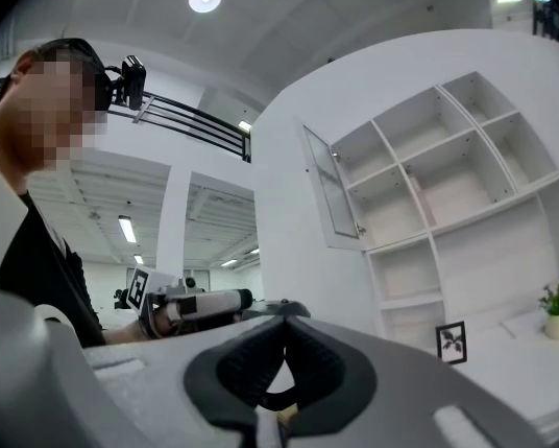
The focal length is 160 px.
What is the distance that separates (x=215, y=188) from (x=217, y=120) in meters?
1.345

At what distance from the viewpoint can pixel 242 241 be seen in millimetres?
4037

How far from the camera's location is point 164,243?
1.100 meters

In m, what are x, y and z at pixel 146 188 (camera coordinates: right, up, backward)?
(-1.925, 0.549, -1.889)

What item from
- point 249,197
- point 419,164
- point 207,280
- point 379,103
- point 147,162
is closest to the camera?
point 419,164

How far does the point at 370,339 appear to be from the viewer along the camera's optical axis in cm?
6.1

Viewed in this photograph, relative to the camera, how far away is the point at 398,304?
49.5cm

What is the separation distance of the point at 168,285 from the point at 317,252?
1.038 metres

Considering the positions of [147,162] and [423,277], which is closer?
[423,277]

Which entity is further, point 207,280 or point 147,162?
point 207,280

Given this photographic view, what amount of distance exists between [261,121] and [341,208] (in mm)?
2395

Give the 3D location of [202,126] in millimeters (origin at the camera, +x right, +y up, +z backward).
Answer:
(-1218, 1563, -2190)

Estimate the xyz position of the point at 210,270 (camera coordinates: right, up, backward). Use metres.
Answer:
(-2.550, -1.683, -5.318)

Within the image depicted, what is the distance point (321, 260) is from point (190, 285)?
0.980 meters

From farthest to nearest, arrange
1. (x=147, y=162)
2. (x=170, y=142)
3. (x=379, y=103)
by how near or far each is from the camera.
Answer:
(x=170, y=142) → (x=147, y=162) → (x=379, y=103)

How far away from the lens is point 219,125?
2423mm

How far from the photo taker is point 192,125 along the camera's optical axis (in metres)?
1.920

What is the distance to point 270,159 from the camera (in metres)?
1.861

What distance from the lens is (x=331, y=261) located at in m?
1.023

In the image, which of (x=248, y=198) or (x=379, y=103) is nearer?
(x=379, y=103)

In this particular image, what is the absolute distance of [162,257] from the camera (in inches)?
41.33

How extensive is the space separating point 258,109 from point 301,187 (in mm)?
3144

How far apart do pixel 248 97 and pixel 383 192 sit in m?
3.660
